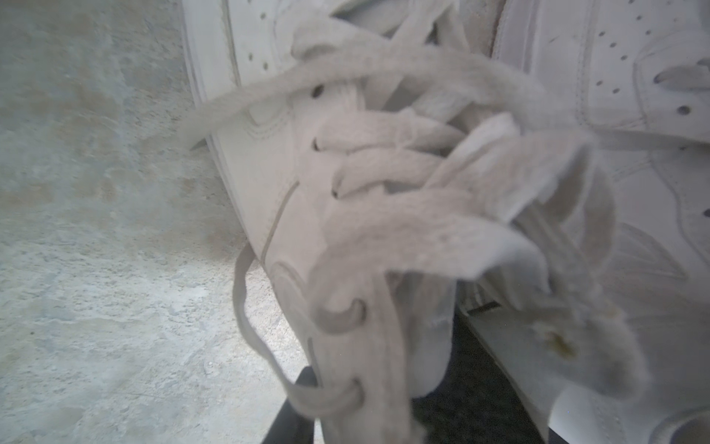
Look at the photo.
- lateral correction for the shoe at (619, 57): right
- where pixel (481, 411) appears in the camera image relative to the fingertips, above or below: below
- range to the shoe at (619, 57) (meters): 0.104
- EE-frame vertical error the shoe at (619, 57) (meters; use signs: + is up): +0.102
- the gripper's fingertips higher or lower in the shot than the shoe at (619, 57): lower
